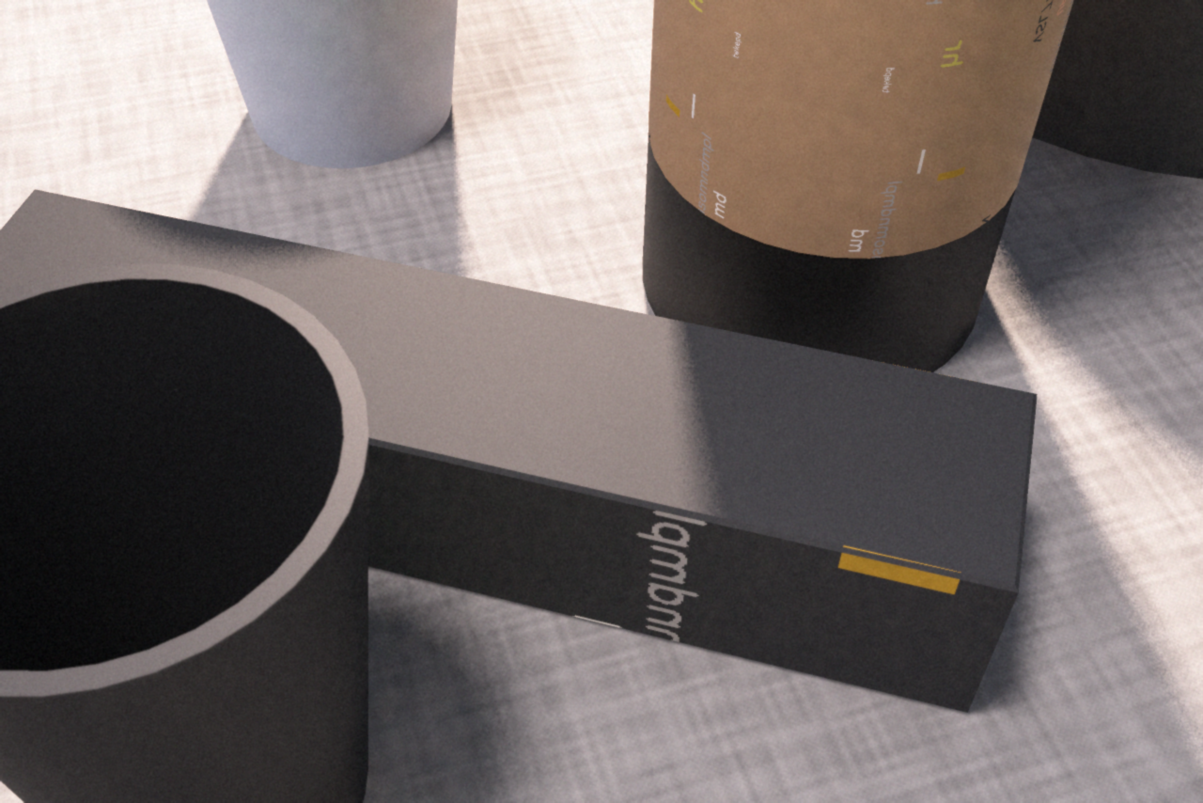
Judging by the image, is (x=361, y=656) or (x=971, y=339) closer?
(x=361, y=656)

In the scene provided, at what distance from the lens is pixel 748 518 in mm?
221

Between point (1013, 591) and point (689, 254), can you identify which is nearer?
point (1013, 591)

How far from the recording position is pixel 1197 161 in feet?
1.099

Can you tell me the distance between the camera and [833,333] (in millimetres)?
275

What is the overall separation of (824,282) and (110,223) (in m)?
0.136

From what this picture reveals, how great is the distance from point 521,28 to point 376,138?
0.221ft

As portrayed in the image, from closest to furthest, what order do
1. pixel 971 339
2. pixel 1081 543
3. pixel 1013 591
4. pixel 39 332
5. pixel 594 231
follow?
pixel 39 332, pixel 1013 591, pixel 1081 543, pixel 971 339, pixel 594 231

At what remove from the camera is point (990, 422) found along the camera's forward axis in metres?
0.235

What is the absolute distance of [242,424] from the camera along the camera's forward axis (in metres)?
0.203

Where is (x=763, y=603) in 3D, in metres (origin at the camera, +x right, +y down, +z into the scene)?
(0.027, 0.034, 0.234)

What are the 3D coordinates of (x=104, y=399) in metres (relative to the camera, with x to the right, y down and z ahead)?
(-0.071, 0.000, 0.199)

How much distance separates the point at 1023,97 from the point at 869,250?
38 millimetres

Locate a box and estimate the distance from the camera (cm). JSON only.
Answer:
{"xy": [643, 459], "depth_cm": 22.9}

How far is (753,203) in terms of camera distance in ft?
0.844

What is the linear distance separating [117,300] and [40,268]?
0.079 m

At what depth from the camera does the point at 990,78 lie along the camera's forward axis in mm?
235

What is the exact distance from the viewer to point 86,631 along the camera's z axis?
0.722ft
